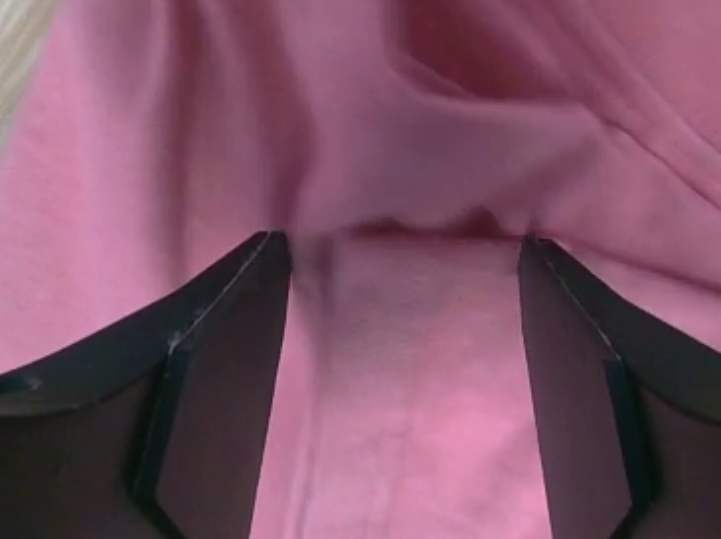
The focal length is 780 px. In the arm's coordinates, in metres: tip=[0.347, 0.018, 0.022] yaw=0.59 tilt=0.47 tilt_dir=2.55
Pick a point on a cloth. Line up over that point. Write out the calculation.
Cloth: at (396, 14)
Spot straight below the gripper: (406, 237)
Error right in the image ≈ -0.002 m
Error up in the image ≈ 0.045 m
Image right, in the arm's axes = (cos(yaw), sin(yaw)) = (cos(0.59), sin(0.59)) = (0.831, 0.556)
Image up, in the arm's axes = (-sin(yaw), cos(yaw)) = (-0.556, 0.831)
Move = error right * image right + error up * image up = -0.002 * (0.831, 0.556) + 0.045 * (-0.556, 0.831) = (-0.027, 0.036) m
Goal = tip + move = (0.347, 0.018) + (-0.027, 0.036) = (0.320, 0.054) m
Distance to move = sqrt((-0.027)^2 + 0.036^2) = 0.045 m
Lined up to begin with (within 0.02 m)? 0.045 >= 0.02, so no
